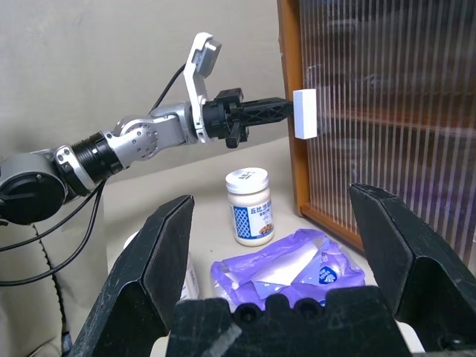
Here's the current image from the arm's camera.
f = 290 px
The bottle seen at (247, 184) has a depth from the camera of 0.36 m.
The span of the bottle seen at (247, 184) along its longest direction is 0.10 m.
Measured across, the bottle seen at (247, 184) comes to 0.05 m.
